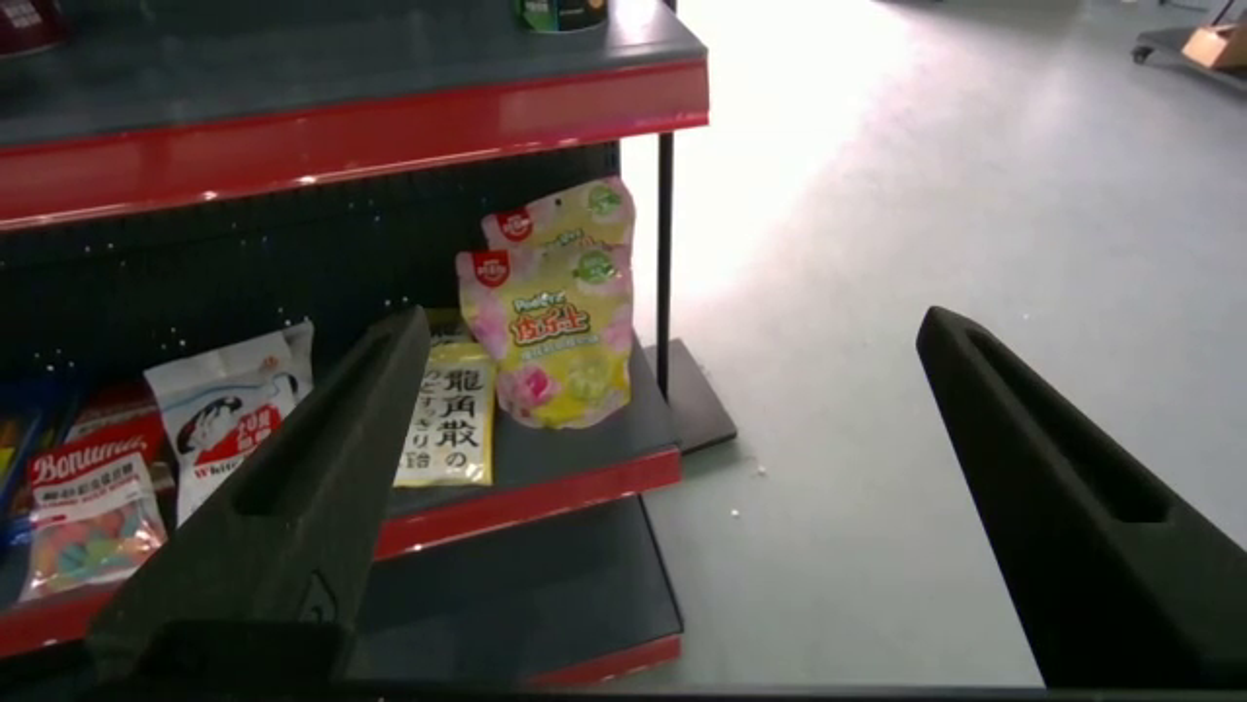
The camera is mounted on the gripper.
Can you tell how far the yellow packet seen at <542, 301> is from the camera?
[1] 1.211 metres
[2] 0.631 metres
[2]
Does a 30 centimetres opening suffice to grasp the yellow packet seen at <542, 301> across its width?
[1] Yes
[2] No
[1]
